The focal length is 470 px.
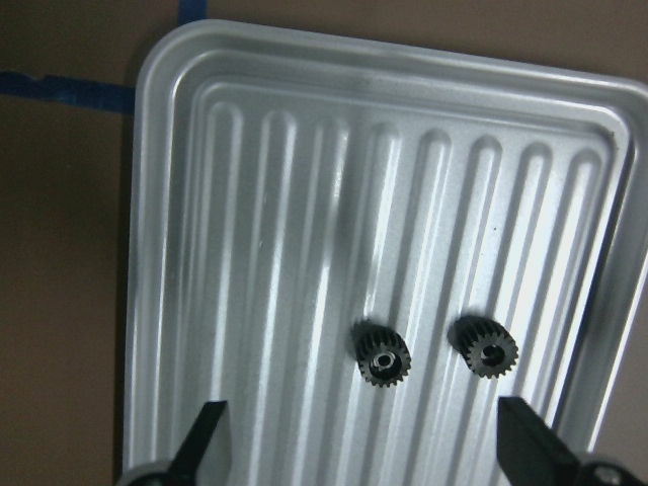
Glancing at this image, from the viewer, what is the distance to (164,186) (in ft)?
0.59

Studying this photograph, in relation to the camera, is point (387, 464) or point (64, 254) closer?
point (64, 254)

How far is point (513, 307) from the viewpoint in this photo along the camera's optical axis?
0.20m

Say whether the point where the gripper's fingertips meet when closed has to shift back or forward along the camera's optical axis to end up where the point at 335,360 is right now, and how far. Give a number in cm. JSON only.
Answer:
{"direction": "forward", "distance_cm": 4.3}

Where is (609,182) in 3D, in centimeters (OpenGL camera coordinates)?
(11.3, 2.4, -18.8)

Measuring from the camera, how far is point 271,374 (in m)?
0.20

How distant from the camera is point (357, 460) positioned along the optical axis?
21.5 centimetres

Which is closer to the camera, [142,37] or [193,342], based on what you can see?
[142,37]

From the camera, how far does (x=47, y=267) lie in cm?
19.0

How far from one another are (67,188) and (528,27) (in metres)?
0.19

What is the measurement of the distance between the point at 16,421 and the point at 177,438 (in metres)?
0.07

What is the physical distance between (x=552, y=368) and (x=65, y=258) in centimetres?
21.1

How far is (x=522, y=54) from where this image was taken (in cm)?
17.7

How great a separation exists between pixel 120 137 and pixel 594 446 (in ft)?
0.81

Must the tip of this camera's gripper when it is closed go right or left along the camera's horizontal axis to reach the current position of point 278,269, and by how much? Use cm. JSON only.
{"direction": "left", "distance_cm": 3.1}

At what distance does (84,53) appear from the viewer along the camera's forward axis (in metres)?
0.17

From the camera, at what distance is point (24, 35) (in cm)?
17.0

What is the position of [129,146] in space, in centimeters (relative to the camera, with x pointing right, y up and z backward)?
(-7.5, 3.7, -18.0)

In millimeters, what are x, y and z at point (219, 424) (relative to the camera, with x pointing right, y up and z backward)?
(-29, -49, -126)

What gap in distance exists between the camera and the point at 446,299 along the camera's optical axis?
19.8 centimetres

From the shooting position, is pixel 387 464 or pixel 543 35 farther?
pixel 387 464

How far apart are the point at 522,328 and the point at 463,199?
0.207ft

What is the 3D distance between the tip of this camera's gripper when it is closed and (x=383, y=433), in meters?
0.06

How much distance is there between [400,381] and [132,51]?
0.559 ft

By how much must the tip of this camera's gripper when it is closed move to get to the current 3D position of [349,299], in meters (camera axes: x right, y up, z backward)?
(-0.002, 0.034, -0.036)
